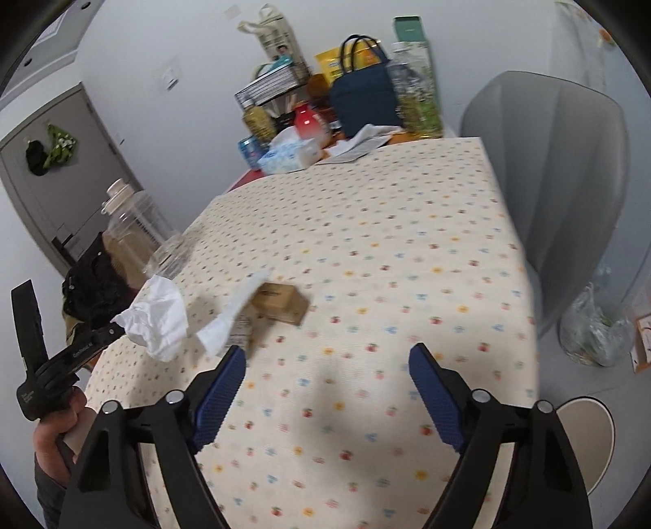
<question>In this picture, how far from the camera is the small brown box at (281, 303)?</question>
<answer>21.9 cm</answer>
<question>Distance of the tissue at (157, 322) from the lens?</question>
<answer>22.6 cm</answer>
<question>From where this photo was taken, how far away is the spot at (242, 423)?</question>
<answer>18.3 cm</answer>
